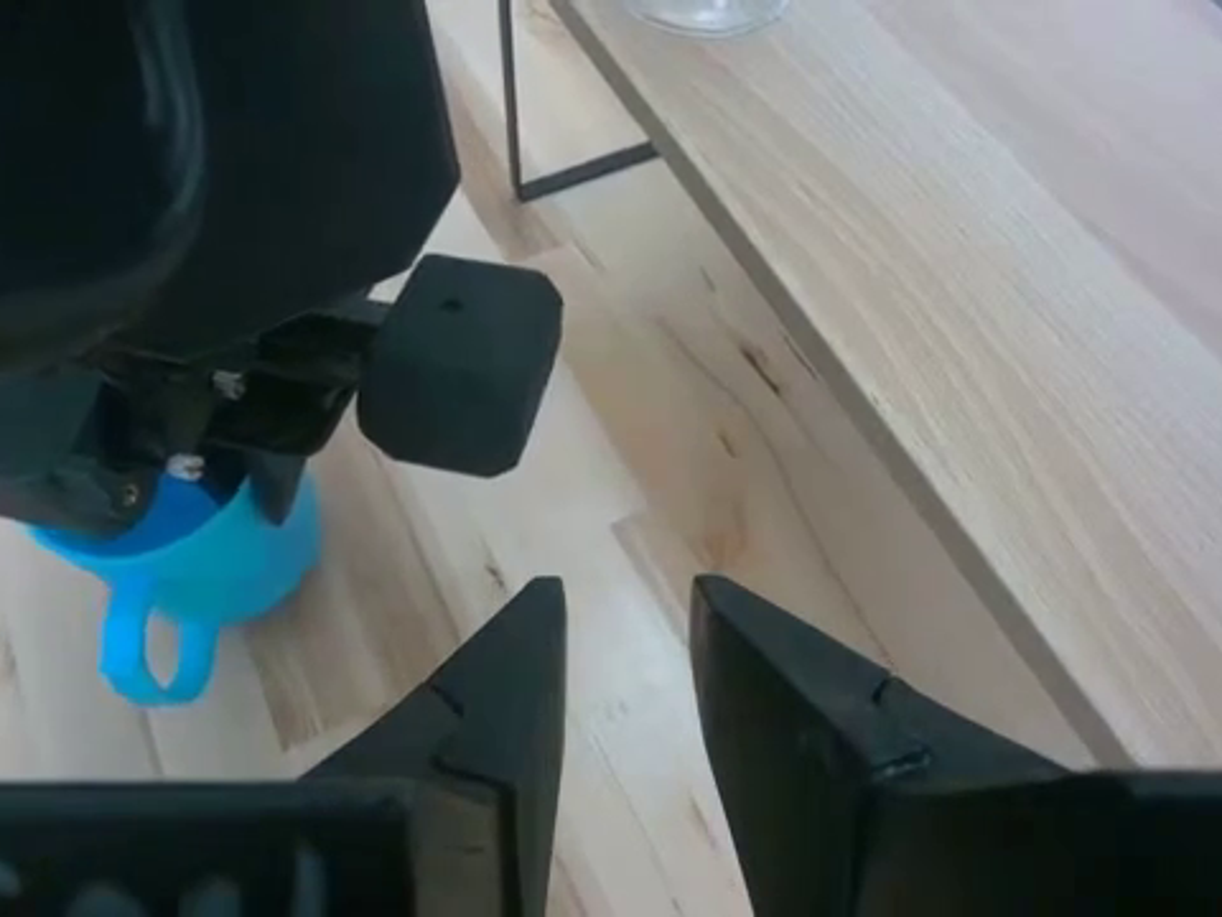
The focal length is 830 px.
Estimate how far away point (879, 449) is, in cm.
21.5
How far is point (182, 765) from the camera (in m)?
0.312
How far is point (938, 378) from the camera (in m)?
0.212
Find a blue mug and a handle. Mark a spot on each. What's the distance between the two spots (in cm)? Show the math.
Blue mug: at (202, 564), depth ≈ 26.6 cm
Handle: at (123, 658), depth ≈ 25.7 cm
Difference across the image ≈ 3.5 cm
Depth difference = 26.6 − 25.7 = 0.9 cm
Distance = √(difference across the image² + depth difference²) = √(3.5² + 0.9²) = 3.6 cm
